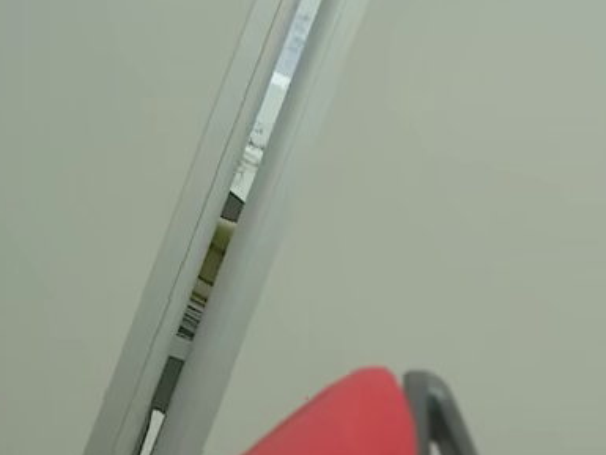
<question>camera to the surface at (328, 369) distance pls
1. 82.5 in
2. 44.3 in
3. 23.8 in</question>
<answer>3</answer>
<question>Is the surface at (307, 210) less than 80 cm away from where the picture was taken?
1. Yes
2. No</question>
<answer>1</answer>
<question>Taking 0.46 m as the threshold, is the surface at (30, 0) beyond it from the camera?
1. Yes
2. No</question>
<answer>1</answer>
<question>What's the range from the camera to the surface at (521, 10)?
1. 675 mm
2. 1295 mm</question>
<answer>1</answer>
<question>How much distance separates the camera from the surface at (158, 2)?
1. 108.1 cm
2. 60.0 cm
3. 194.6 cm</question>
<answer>2</answer>
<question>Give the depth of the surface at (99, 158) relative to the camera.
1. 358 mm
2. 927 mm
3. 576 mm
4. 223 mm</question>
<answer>3</answer>
